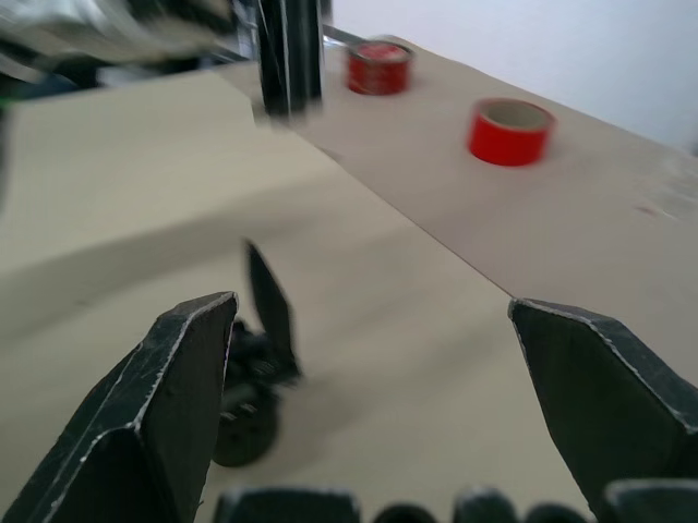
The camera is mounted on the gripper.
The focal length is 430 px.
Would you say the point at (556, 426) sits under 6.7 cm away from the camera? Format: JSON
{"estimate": false}
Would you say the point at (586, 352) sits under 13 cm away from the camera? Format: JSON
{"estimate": true}
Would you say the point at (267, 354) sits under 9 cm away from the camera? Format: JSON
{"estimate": false}
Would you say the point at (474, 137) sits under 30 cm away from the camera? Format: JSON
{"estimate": false}
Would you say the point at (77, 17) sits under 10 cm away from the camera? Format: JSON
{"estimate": false}
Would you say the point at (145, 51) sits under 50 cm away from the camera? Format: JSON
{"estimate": true}
